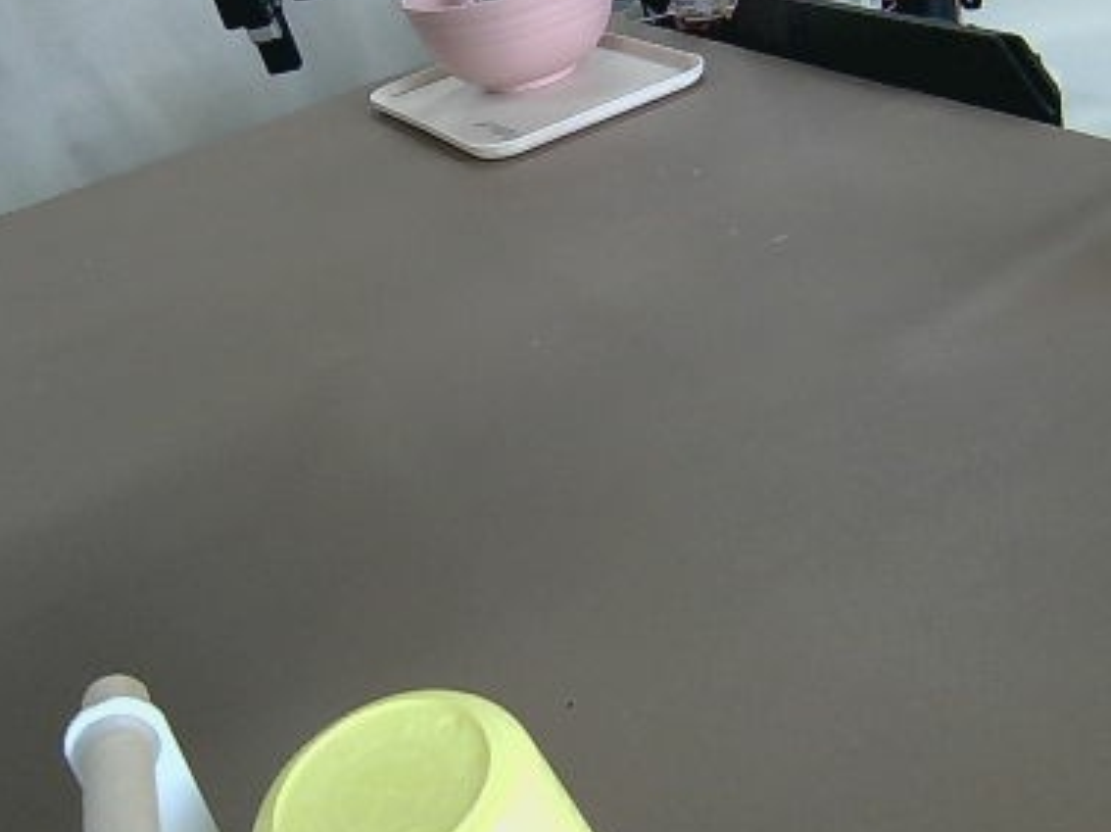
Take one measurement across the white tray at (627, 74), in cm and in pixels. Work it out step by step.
True span ≈ 26.4 cm
Edges: (411, 123), (700, 71)
Span in pixels = √((700 − 411)² + (123 − 71)²) = 294 px
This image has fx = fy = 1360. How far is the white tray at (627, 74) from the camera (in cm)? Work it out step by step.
Depth = focal length × true span ÷ span in pixels = 1360 × 26.4 ÷ 294 = 122.1 cm
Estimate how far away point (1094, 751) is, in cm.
42.3
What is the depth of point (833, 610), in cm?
51.3
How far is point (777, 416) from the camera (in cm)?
64.4
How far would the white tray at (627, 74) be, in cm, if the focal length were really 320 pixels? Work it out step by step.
Depth = focal length × true span ÷ span in pixels = 320 × 26.4 ÷ 294 = 28.7 cm
